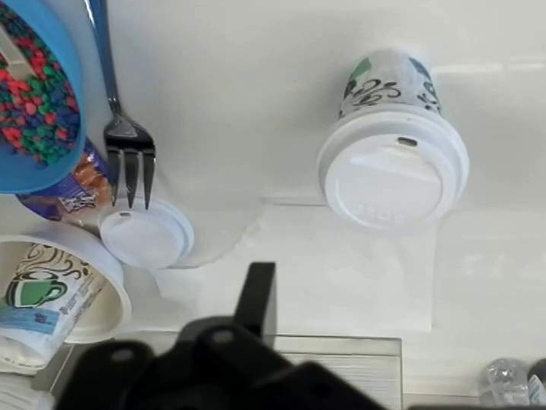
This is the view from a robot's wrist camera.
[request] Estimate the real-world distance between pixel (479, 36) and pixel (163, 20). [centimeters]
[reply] Approximately 22.2 centimetres.
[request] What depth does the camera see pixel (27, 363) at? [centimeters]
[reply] Looks like 52.0 centimetres.
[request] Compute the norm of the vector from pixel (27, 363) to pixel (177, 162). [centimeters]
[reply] About 23.1 centimetres apart.
